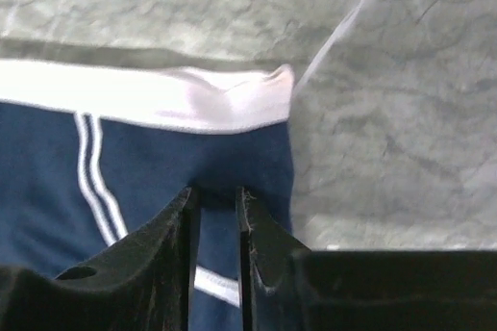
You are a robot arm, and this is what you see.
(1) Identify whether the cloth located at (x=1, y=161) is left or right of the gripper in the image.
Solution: Hmm, left.
